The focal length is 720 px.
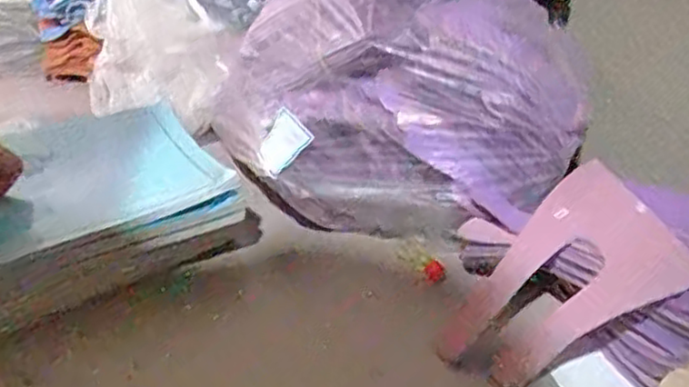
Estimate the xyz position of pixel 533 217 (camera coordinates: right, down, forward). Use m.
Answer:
(0.139, 0.018, 0.533)

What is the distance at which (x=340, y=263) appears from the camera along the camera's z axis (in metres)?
0.59

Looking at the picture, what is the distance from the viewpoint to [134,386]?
0.47 m

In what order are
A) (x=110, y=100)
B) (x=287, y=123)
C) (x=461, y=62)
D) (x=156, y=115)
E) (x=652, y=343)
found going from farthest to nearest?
(x=110, y=100) → (x=156, y=115) → (x=287, y=123) → (x=461, y=62) → (x=652, y=343)

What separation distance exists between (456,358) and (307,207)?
18.6 cm

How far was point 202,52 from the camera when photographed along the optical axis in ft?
2.43

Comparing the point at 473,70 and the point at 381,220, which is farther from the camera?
the point at 381,220

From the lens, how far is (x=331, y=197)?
1.983ft

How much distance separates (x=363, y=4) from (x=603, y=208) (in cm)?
23.3

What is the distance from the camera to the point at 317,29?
0.58 metres

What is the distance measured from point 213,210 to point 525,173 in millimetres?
244

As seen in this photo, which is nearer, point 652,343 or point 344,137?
point 652,343

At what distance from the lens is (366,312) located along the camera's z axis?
21.57 inches

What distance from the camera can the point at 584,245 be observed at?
50.1 centimetres

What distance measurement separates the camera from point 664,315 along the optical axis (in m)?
0.46

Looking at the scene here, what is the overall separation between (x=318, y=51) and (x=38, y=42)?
0.59 meters

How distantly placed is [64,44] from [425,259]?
0.60 metres

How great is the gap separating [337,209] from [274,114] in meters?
0.10

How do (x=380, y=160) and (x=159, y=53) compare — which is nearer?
(x=380, y=160)

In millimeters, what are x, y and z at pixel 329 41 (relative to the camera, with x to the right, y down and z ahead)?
(-12, -121, 571)

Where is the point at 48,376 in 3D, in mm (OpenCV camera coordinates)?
(-192, 119, 472)

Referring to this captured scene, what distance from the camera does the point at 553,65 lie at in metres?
0.54

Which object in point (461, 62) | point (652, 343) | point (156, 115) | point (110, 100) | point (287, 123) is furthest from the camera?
point (110, 100)
